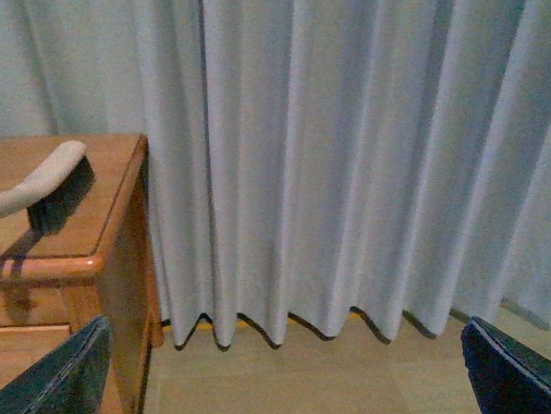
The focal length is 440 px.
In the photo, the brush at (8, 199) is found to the left of the gripper.
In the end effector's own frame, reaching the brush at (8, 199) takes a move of 23.6 cm to the left, 10.5 cm down and 29.3 cm forward.
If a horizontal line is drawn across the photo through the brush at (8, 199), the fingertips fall below it.
